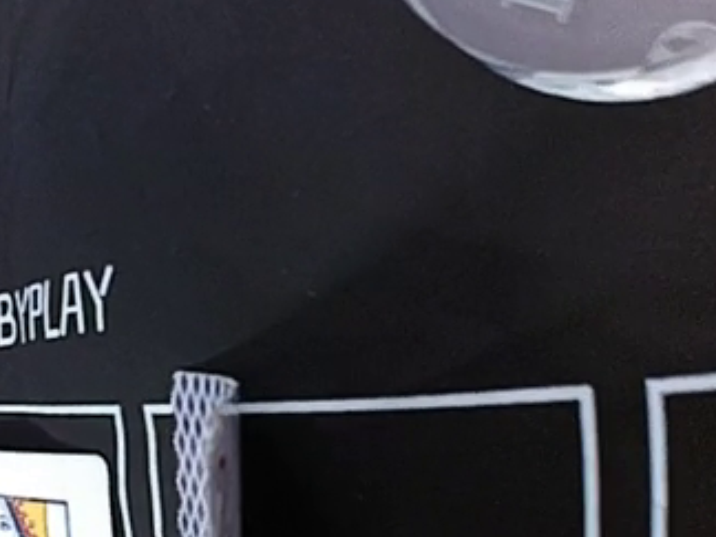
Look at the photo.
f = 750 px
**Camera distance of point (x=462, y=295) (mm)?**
89 mm

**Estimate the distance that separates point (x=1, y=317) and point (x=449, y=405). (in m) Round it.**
0.10 m

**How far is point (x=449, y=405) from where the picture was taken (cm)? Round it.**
9 cm

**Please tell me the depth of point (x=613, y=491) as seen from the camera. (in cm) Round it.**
8 cm

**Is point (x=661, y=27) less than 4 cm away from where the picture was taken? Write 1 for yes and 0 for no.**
0

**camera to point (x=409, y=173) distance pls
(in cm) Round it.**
9 cm

